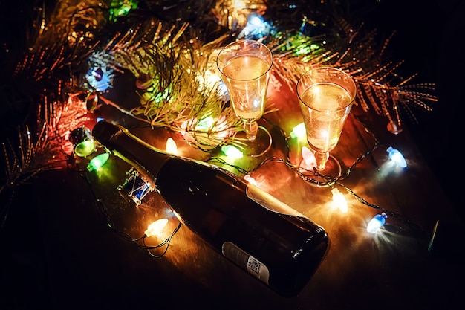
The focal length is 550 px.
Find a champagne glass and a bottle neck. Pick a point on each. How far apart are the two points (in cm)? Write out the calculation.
Champagne glass: at (247, 88), depth ≈ 61.3 cm
Bottle neck: at (131, 149), depth ≈ 66.4 cm
Offset in the image plane ≈ 15.4 cm
Depth offset = 66.4 − 61.3 = 5.1 cm
Straight-line distance = √(offset in the image plane² + depth offset²) = √(15.4² + 5.1²) = 16.2 cm
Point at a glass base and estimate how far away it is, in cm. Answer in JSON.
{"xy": [323, 174], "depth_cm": 66.8}
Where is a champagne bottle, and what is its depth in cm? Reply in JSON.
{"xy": [228, 212], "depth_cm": 58.8}
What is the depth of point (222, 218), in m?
0.589
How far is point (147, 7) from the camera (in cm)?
76.5
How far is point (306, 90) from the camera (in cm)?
60.4
